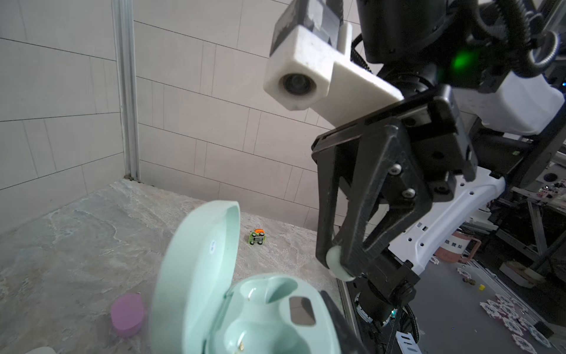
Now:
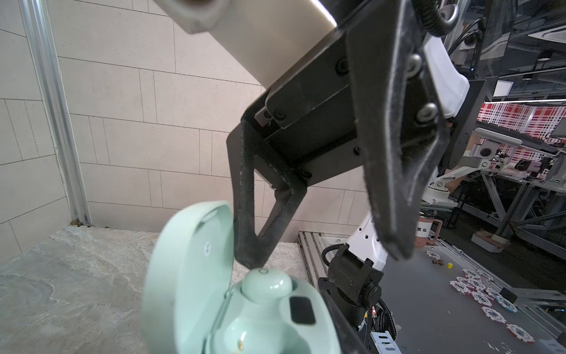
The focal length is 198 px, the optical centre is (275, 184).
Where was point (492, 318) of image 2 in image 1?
[522, 347]
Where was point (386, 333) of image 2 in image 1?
[409, 334]
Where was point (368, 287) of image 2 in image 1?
[403, 287]
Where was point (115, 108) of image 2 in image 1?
[176, 76]
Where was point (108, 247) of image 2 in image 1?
[156, 204]
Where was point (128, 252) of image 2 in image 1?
[173, 211]
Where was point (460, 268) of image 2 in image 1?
[492, 292]
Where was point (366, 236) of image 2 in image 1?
[409, 239]
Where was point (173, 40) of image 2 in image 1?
[240, 16]
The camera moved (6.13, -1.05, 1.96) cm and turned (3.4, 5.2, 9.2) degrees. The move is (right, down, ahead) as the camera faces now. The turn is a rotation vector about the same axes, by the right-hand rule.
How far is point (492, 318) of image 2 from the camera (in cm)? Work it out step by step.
In image 1: (522, 347)
Lens distortion: small, but non-square pixels can throw off triangulation
Depth by eye ≈ 45.5 cm
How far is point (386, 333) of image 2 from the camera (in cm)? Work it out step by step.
In image 1: (409, 334)
Lens distortion: small, but non-square pixels can throw off triangulation
Depth by eye ≈ 39.5 cm
